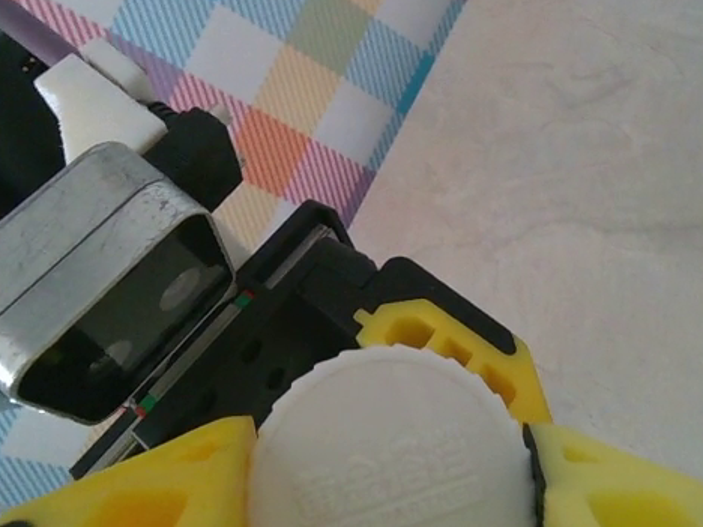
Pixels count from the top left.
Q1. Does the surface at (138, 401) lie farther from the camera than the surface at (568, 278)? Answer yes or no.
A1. No.

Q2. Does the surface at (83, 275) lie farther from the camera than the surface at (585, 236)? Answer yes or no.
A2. No.

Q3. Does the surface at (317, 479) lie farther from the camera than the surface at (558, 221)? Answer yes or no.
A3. No.

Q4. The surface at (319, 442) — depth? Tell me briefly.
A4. Estimated at 8.0 cm.

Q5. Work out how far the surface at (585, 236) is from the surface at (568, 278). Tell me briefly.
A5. Looks like 3.3 cm.

